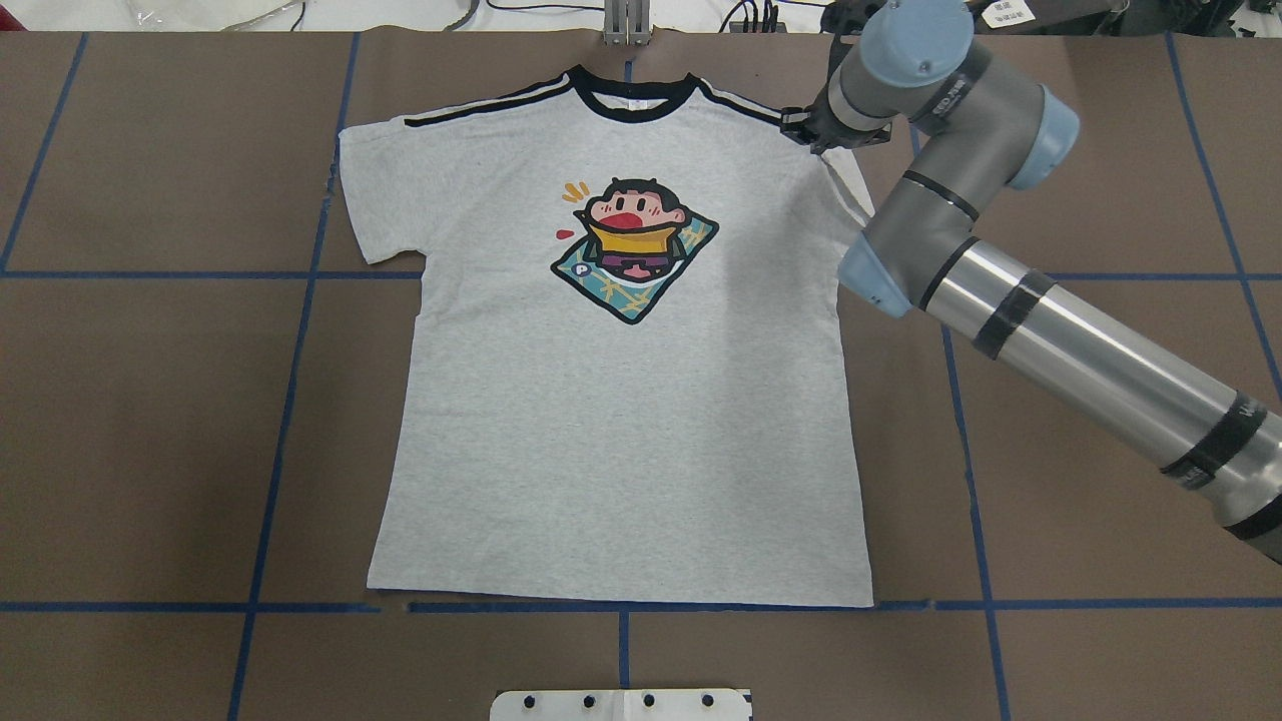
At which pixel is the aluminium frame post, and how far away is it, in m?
(626, 22), 0.992 m
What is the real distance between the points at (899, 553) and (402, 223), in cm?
73.6
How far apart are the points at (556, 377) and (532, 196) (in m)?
0.256
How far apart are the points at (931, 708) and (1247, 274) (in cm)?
69.9
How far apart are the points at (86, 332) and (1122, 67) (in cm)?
145.2
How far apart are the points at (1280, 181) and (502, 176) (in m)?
1.071
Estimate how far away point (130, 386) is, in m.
0.836
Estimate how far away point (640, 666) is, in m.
0.736
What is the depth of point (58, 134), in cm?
96.6
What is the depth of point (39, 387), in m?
0.828
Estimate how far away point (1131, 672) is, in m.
0.739
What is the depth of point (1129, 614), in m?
0.762
